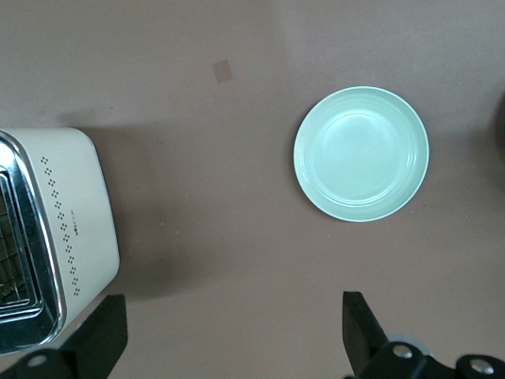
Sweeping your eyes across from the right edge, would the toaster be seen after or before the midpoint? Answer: After.
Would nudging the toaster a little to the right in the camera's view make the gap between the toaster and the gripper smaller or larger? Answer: Smaller.
